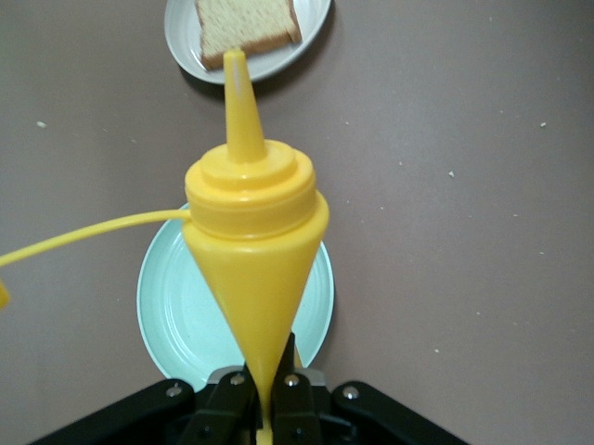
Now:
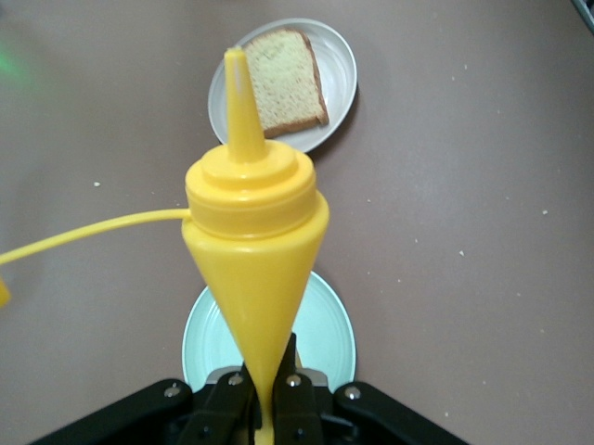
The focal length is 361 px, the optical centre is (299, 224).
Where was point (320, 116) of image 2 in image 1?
[292, 31]
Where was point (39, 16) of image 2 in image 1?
out of view
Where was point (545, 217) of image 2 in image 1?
[543, 129]
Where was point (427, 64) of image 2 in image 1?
out of view
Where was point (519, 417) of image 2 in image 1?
[517, 348]
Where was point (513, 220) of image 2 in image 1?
[508, 134]
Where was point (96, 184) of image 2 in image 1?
[41, 124]
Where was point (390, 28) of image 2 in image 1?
out of view
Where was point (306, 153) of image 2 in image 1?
[277, 76]
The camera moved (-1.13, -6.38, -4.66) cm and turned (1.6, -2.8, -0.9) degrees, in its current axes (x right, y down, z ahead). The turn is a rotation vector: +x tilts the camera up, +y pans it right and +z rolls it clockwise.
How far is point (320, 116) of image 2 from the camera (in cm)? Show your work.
In image 1: (292, 31)
Lens distortion: small
With the camera's turn undone = (292, 31) rotated by (-1.6, 2.8, 0.9) degrees = (313, 44)
Shift in y = 44 - 116 = -72 px
Pixels from centre = 44 - 224 = -180 px
Depth = (focal length * move down - pixels from centre * move ahead) / shift = (361 * (-6.38) - (-180) * (-4.66)) / (-72) = (-2303.18 - 838.8) / (-72) = -3141.98 / (-72) = 43.6 cm
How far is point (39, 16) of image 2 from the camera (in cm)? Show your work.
In image 1: out of view, so can't triangulate
Depth: about 68.9 cm
